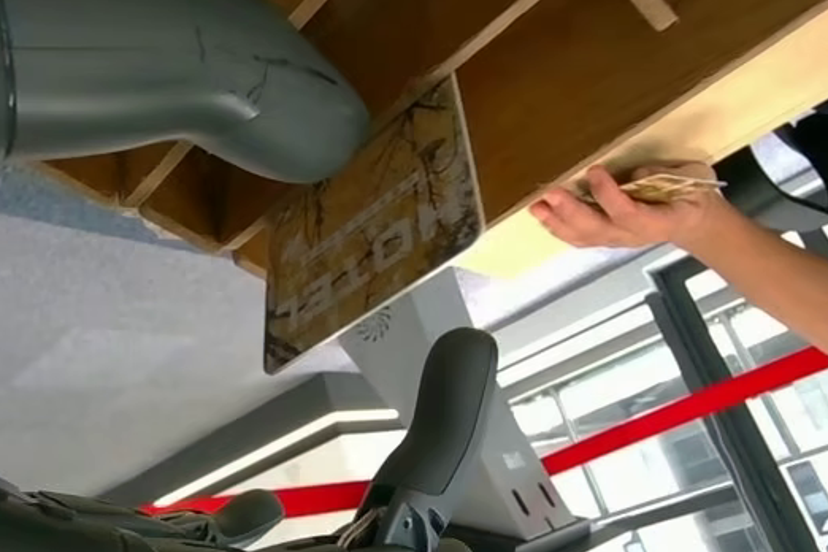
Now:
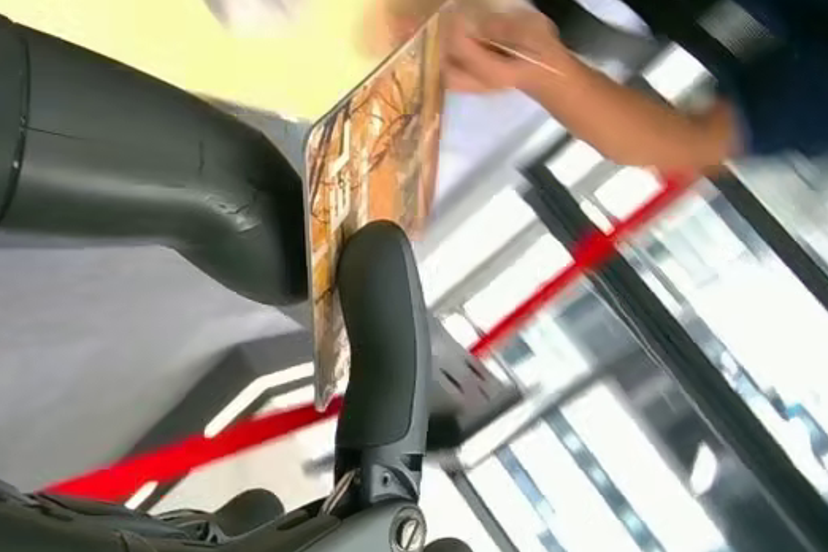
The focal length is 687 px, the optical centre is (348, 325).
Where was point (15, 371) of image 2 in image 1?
[109, 348]
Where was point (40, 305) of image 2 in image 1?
[147, 295]
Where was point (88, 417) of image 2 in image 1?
[163, 404]
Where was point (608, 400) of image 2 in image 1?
[684, 537]
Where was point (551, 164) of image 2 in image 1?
[688, 278]
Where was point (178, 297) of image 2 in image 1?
hidden
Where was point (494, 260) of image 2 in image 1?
[600, 357]
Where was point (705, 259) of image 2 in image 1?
out of view
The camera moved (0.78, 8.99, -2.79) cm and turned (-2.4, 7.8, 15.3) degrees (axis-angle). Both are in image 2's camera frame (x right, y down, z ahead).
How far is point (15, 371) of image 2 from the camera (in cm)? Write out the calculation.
Same point in image 1: (109, 348)
Lens distortion: small
With the camera's turn undone = (109, 348) rotated by (2.4, -7.8, -15.3) degrees = (12, 399)
Disparity in y = 399 - 371 = 28 px
Pixels from centre = 399 - 325 = 74 px
Depth = (focal length * move down - pixels from centre * move ahead) / disparity = (687 * 8.99 - 74 * (-2.79)) / 28 = (6176.13 - (-206.46)) / 28 = 6382.59 / 28 = 227.9 cm
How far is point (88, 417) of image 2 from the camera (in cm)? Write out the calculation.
Same point in image 1: (163, 404)
Lens distortion: small
With the camera's turn undone = (163, 404) rotated by (2.4, -7.8, -15.3) degrees = (86, 439)
Disparity in y = 439 - 417 = 22 px
Pixels from centre = 439 - 325 = 114 px
Depth = (focal length * move down - pixels from centre * move ahead) / disparity = (687 * 8.99 - 114 * (-2.79)) / 22 = (6176.13 - (-318.06)) / 22 = 6494.19 / 22 = 295.2 cm
